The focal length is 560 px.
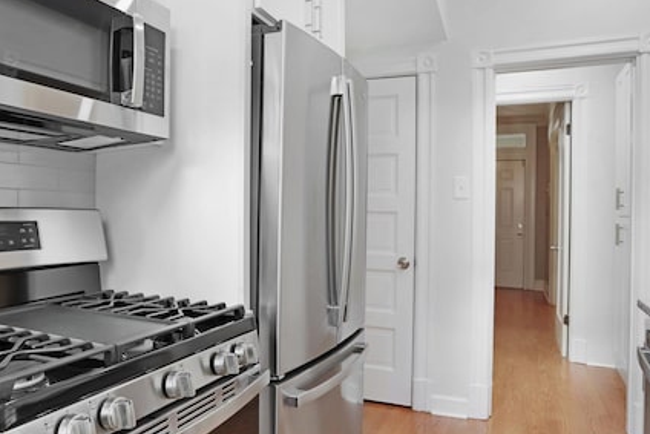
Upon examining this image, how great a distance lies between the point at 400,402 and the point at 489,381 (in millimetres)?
526

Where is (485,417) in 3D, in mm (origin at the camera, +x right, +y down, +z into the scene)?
(886, 1118, 3163)

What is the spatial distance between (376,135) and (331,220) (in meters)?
1.63

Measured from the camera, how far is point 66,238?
1573mm

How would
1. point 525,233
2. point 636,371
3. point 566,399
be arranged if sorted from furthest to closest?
point 525,233
point 566,399
point 636,371

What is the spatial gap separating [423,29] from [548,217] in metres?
5.95

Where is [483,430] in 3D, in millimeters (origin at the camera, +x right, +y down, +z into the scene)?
(836, 1130, 3016)

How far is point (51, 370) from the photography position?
0.87 meters

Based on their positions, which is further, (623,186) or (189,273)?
(623,186)

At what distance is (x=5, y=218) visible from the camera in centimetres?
142

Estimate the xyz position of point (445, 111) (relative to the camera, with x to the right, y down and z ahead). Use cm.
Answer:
(69, -61, 323)

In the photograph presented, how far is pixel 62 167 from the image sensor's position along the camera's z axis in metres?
1.66

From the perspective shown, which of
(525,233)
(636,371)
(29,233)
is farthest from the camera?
(525,233)

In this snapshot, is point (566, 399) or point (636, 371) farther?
point (566, 399)

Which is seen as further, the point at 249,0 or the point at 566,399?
the point at 566,399

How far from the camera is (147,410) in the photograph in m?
1.02

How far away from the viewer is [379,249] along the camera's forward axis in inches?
132

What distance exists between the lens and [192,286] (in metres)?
1.59

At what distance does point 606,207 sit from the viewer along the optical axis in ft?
13.9

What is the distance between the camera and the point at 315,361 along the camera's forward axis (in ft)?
5.95

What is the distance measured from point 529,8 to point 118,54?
8.28 feet

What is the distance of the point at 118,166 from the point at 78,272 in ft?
1.16

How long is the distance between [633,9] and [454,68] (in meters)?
0.92
